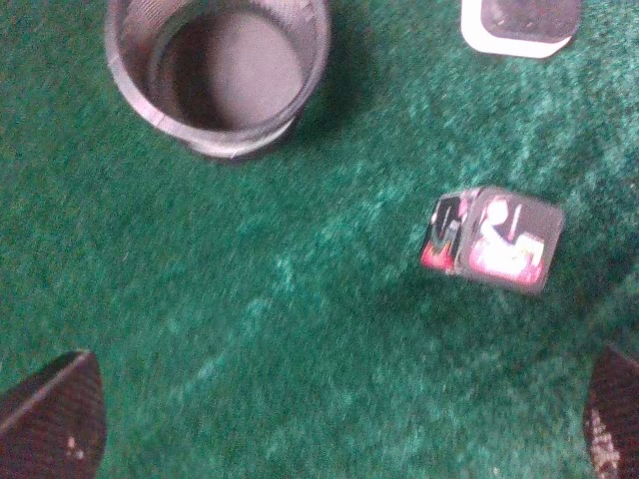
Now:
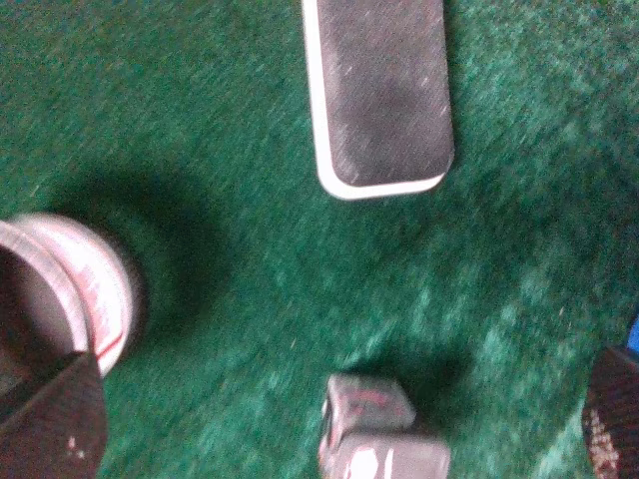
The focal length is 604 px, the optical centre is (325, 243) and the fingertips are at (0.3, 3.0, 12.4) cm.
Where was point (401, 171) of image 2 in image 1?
[538, 25]
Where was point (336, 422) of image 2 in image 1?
[468, 194]
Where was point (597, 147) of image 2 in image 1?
out of view
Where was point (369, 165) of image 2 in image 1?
[513, 15]
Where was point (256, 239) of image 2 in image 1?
[398, 72]
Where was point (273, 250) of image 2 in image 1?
[410, 84]
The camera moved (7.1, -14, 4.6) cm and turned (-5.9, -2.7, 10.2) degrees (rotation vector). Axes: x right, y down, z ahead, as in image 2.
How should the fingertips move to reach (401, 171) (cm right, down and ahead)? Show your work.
Match in image 1: (538, 25)
Lens distortion: small
With the camera's turn undone = (538, 25) rotated by (5.9, 2.7, -10.2) degrees = (531, -92)
Shift in y = -92 − 171 = -263 px
Pixels from centre = -92 − 243 = -335 px
Depth = (focal length × move down − pixels from centre × move ahead) ÷ shift = (604 × (-14) − (-335) × 4.6) ÷ (-263) = (-8456 − (-1541)) ÷ (-263) = -6915 ÷ (-263) = 26.3 cm
Right of the camera = (x − centre x) × depth ÷ focal length = (401 − 325) × 26.3 ÷ 604 = 3.3 cm
Down from the camera = (y − centre y) × depth ÷ focal length = (171 − 243) × 26.3 ÷ 604 = -3.1 cm
Offset = (right, down, depth) − fingertips = (3.3, -3.1, 26.3) − (0.3, 3.0, 12.4) = (3.0, -6.1, 13.9) cm
Would the fingertips close on that exact spot? no
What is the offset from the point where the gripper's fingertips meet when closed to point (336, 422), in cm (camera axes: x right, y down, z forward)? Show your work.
Match in image 1: (468, 194)
Lens distortion: small
With the camera's turn undone = (468, 194) rotated by (5.9, 2.7, -10.2) degrees = (484, 102)
Shift in y = 102 − 422 = -320 px
Pixels from centre = 102 − 243 = -141 px
Depth = (focal length × move down − pixels from centre × move ahead) ÷ shift = (604 × (-14) − (-141) × 4.6) ÷ (-320) = (-8456 − (-648.6)) ÷ (-320) = -7807.4 ÷ (-320) = 24.4 cm
Right of the camera = (x − centre x) × depth ÷ focal length = (336 − 325) × 24.4 ÷ 604 = 0.4 cm
Down from the camera = (y − centre y) × depth ÷ focal length = (422 − 243) × 24.4 ÷ 604 = 7.2 cm
Offset = (right, down, depth) − fingertips = (0.4, 7.2, 24.4) − (0.3, 3.0, 12.4) = (0.1, 4.2, 12.0) cm
Would the fingertips close on that exact spot? no
